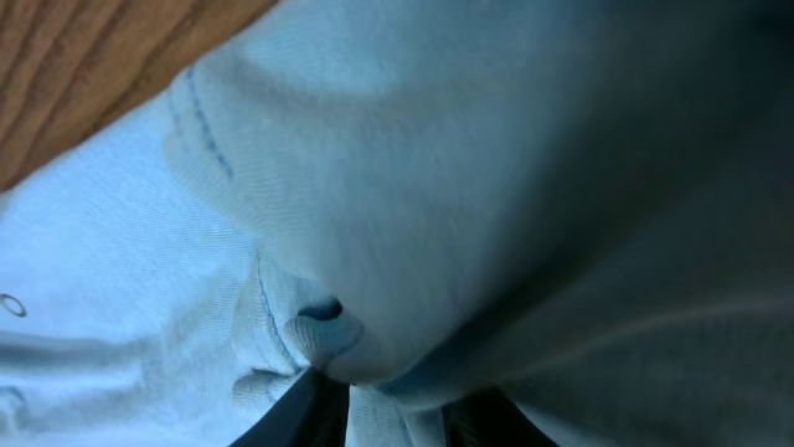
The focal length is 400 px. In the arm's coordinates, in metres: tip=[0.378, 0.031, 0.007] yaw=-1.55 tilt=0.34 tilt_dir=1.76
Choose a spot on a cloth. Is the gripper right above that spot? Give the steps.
Cloth: at (491, 169)
Spot straight below the gripper: (392, 369)
Gap right in the image ≈ 0.016 m
Gap up in the image ≈ 0.048 m
Image right, in the arm's axes = (cos(yaw), sin(yaw)) = (cos(-1.55), sin(-1.55)) = (0.021, -1.000)
Image up, in the arm's axes = (-sin(yaw), cos(yaw)) = (1.000, 0.021)
Move = gap right × image right + gap up × image up = 0.016 × (0.021, -1.000) + 0.048 × (1.000, 0.021) = (0.048, -0.015) m
Goal = tip + move = (0.378, 0.031) + (0.048, -0.015) = (0.426, 0.016) m
Distance to move = √(0.048² + (-0.015)²) = 0.050 m
Lined up (within 0.02 m)? 0.050 ≥ 0.02, so no
